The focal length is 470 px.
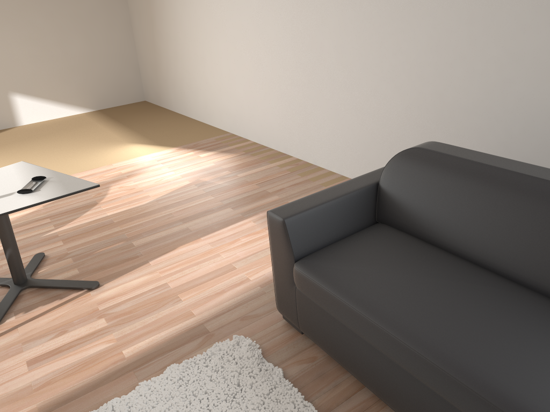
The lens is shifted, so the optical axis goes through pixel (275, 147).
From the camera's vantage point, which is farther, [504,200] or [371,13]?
[371,13]

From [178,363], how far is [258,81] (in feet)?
11.3

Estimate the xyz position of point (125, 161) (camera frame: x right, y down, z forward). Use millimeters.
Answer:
(-1686, 154, 5347)

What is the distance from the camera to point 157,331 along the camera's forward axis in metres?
2.53

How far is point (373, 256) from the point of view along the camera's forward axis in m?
2.16

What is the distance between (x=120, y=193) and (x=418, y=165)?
3.02 m

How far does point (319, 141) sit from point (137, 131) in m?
3.10

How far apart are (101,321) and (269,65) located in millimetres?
3071

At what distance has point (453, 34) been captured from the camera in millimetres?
3060

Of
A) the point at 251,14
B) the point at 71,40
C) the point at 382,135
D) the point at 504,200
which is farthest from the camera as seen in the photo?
the point at 71,40

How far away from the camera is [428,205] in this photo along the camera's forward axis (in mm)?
2247

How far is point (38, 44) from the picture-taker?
7468 millimetres

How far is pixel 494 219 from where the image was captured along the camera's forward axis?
199cm

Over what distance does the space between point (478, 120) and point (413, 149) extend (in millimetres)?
889

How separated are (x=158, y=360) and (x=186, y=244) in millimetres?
1129

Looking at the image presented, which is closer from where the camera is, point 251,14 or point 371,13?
point 371,13

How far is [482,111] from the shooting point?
9.92 ft

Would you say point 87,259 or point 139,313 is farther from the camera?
point 87,259

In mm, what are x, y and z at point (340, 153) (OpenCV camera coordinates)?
(601, 51, 4321)

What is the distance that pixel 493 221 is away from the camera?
6.53 feet

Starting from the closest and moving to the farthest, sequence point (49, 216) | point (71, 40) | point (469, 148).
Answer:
point (469, 148), point (49, 216), point (71, 40)

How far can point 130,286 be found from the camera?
296 cm

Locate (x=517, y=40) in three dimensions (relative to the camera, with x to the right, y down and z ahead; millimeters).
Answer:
(1399, -619, 2727)
